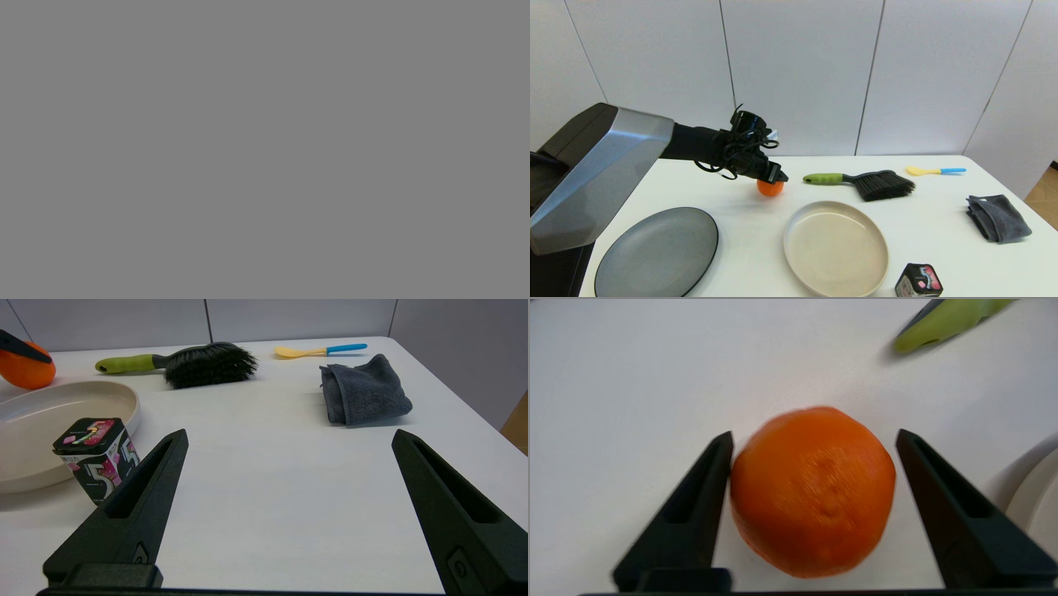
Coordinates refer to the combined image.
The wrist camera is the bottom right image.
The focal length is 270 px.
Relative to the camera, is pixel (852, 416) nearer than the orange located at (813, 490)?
No
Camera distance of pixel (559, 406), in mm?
I'd estimate 152 mm.
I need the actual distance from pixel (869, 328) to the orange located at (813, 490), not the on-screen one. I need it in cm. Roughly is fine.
Around 14 cm.
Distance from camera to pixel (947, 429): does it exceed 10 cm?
Yes
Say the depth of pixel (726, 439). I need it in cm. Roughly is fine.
Looks like 11 cm.
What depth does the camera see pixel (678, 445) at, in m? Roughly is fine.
Roughly 0.16 m.
